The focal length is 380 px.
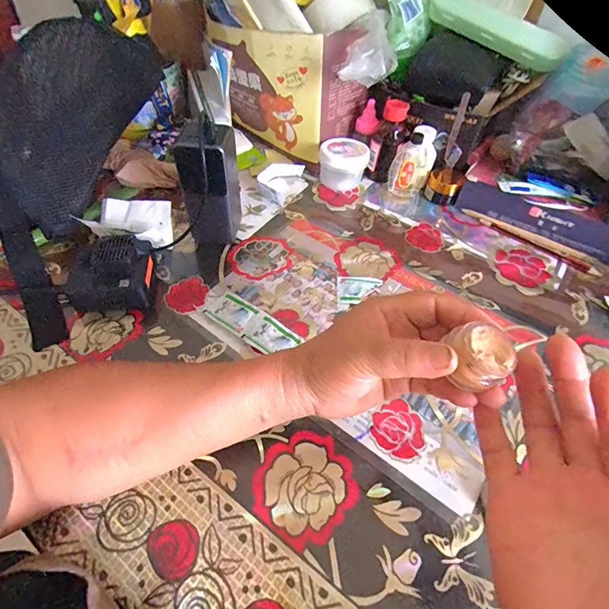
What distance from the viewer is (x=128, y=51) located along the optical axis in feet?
1.649

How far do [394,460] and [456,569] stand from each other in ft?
0.244

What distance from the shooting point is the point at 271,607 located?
0.251 m

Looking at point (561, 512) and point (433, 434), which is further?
point (433, 434)

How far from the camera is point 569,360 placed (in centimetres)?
21.3

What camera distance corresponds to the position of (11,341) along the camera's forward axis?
35.2 cm

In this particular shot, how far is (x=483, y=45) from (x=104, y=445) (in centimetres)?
57.1

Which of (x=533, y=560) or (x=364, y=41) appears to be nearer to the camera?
(x=533, y=560)

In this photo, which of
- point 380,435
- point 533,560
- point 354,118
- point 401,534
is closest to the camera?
point 533,560

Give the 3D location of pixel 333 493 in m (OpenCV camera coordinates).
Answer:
(0.021, 0.141, 0.294)

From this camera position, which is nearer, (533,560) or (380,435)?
(533,560)

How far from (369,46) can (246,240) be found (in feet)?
0.822

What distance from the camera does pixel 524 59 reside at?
442 mm

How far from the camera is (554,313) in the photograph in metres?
0.412

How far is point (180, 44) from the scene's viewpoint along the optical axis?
542 millimetres

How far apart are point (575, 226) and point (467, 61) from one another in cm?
24.3

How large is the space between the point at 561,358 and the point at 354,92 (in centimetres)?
43.4

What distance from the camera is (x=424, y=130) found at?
0.483 m

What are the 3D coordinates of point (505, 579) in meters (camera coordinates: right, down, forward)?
(0.096, 0.131, 0.196)

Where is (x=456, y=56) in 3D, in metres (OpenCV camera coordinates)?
(0.191, -0.316, 0.470)

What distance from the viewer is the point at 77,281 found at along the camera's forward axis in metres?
0.392

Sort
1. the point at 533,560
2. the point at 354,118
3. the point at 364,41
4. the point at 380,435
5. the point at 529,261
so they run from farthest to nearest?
the point at 354,118 → the point at 529,261 → the point at 364,41 → the point at 380,435 → the point at 533,560
